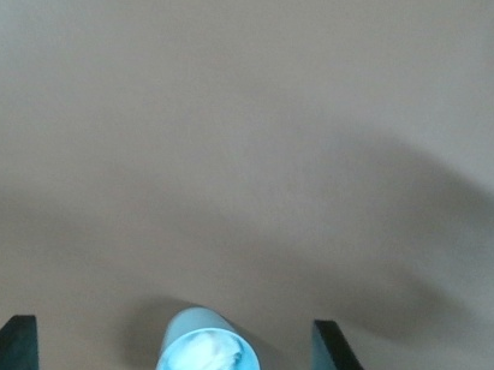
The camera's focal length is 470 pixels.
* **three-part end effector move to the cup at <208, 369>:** 0.013 metres right / 0.124 metres down / 0.212 metres forward
